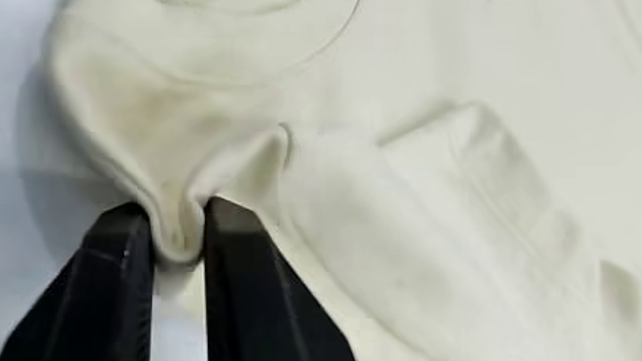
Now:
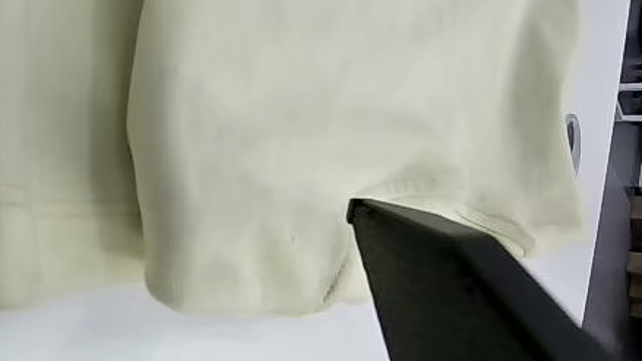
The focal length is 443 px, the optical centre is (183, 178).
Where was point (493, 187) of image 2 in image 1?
out of view
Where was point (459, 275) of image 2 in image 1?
on the gripper
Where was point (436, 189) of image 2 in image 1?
out of view
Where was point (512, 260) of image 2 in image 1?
on the gripper
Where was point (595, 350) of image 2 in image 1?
on the gripper
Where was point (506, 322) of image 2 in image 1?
on the gripper
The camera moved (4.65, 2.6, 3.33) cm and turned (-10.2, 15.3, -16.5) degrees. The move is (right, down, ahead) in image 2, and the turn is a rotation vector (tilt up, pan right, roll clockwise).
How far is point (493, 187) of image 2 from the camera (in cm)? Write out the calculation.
Match in image 1: out of view, so can't triangulate
Estimated depth ≈ 22.8 cm
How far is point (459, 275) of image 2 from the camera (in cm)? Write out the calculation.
Match in image 1: it moves with the camera, so can't triangulate
Estimated depth ≈ 6.4 cm
